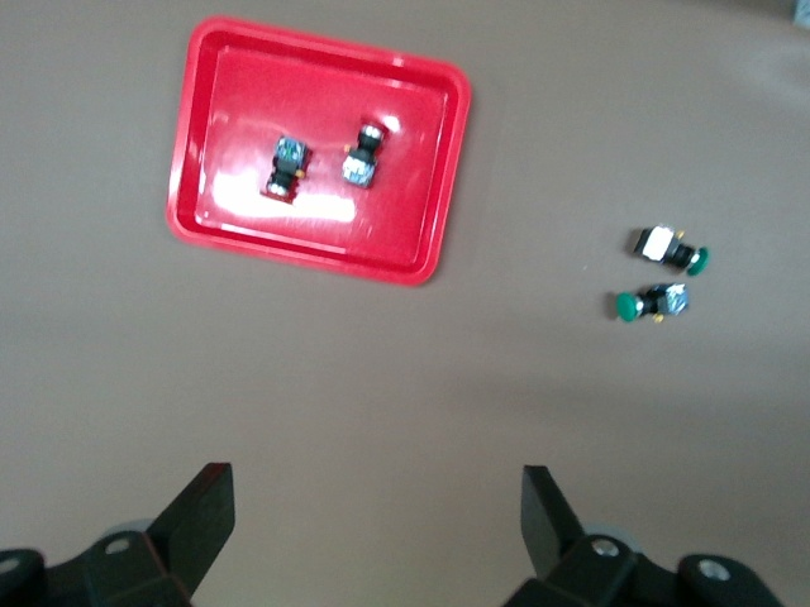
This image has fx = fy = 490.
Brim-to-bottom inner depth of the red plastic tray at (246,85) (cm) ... 3
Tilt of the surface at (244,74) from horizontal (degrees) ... 0
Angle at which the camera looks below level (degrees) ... 83
